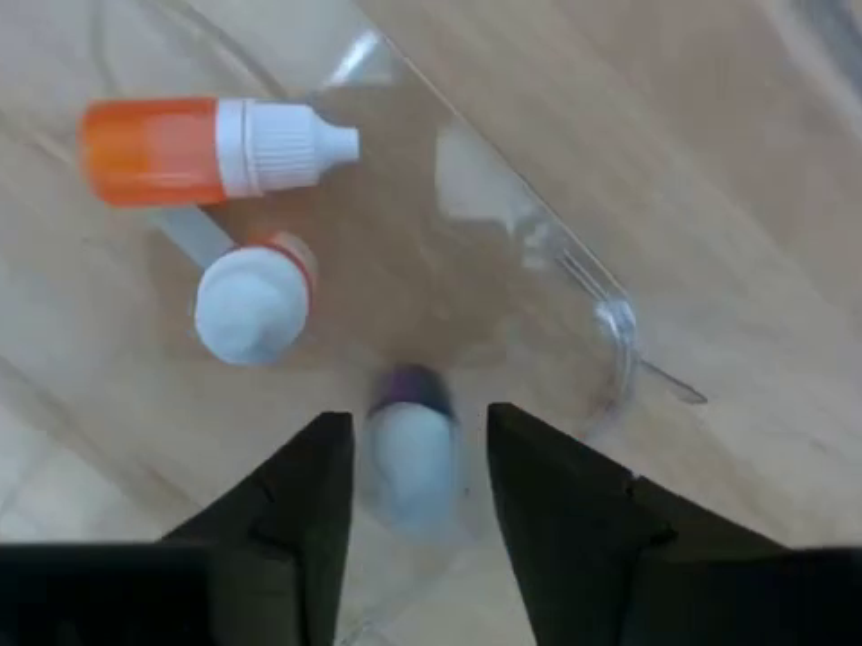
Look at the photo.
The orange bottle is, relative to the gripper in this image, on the left.
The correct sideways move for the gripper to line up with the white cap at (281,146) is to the left.
